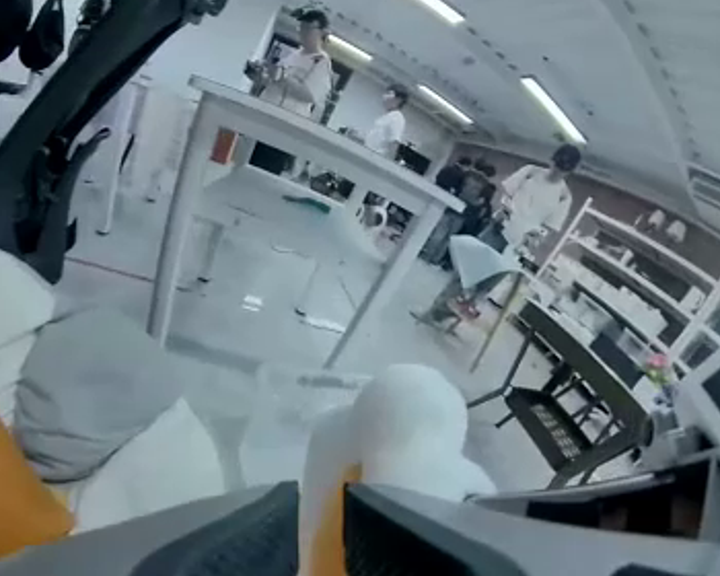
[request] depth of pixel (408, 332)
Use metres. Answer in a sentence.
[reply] The depth is 2.04 m.
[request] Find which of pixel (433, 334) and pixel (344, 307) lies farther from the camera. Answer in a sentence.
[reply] I think pixel (433, 334).
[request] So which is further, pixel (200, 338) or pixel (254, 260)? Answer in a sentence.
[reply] Pixel (254, 260) sits farther back.
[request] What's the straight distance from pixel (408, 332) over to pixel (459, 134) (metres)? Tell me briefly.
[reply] Best guess: 4.79 m.
